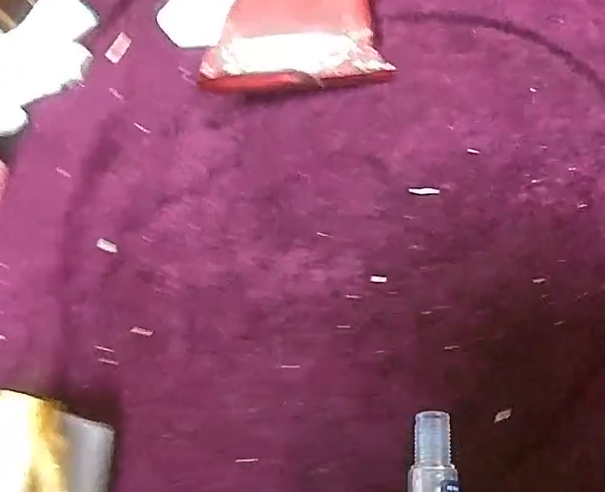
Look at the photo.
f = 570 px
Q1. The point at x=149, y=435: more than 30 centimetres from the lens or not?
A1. no

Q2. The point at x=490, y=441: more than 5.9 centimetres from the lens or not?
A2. yes

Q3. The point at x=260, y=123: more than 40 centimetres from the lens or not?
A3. no

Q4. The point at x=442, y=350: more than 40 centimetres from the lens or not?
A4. no

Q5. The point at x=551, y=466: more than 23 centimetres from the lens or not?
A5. no

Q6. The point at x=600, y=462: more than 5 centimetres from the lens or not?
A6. yes

